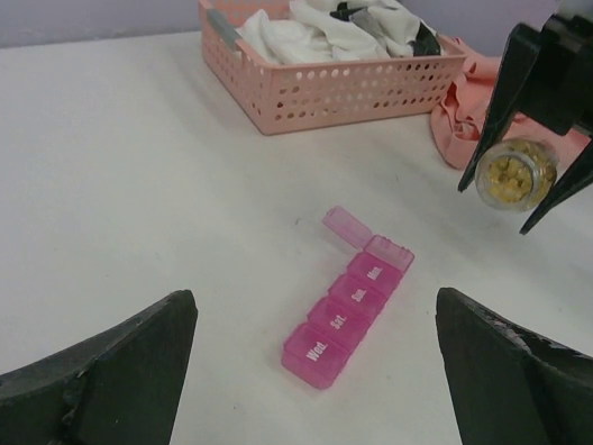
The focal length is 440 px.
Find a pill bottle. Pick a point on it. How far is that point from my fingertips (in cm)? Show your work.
Where the fingertips would meet: pixel (314, 298), depth ≈ 14.9 cm
Pill bottle: pixel (514, 175), depth ≈ 28.6 cm
Ahead = object depth − fingertip depth = 28.6 − 14.9 = 13.7 cm
Right of the fingertips ≈ 12.9 cm
Down from the fingertips ≈ -6.2 cm
Distance = √(ahead² + right² + down²) = √(13.7² + 12.9² + (-6.2)²) = 19.8 cm
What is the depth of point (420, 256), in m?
0.392
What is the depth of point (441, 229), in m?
0.426
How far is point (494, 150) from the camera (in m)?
0.294
